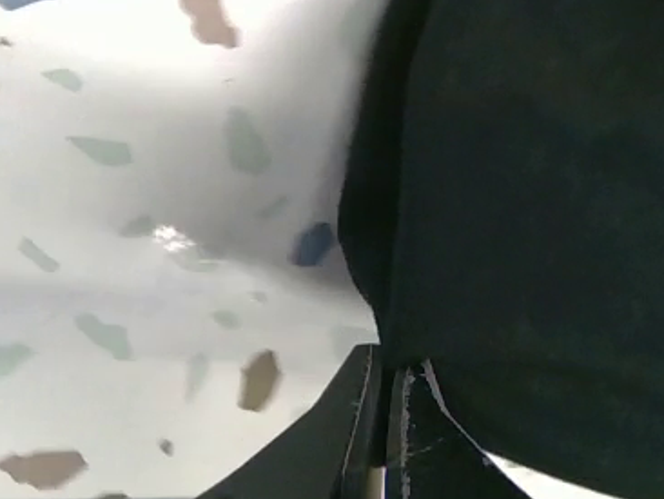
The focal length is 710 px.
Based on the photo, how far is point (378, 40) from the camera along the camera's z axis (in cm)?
20.4

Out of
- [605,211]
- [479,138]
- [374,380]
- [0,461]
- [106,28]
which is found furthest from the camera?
[605,211]

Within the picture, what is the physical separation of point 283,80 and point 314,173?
2.8 centimetres

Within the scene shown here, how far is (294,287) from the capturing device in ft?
0.716

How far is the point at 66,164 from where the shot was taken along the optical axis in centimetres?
17.9

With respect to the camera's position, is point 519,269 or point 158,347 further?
point 519,269

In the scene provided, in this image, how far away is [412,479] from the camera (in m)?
0.079

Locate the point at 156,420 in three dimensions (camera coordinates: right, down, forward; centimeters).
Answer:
(-5.0, 4.9, 21.2)

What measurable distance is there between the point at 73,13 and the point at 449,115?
0.351 ft

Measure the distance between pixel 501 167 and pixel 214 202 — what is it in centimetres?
9.3

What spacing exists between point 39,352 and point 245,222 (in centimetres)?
6.2

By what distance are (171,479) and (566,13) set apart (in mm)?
195

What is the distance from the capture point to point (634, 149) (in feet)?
0.837

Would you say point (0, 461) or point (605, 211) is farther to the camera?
point (605, 211)

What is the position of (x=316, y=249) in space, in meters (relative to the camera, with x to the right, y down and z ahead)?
(-0.004, 0.000, 0.217)

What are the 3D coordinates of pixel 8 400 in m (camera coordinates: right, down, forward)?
(-0.081, 0.038, 0.191)

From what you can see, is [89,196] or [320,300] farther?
[320,300]

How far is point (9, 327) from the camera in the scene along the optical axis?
0.609 feet

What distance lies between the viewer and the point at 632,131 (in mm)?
253

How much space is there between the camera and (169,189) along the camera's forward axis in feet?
0.630

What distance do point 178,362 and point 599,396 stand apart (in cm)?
15.1

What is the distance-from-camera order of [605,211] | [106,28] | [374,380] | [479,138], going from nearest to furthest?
[374,380] → [106,28] → [479,138] → [605,211]

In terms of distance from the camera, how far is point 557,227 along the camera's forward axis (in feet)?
0.796
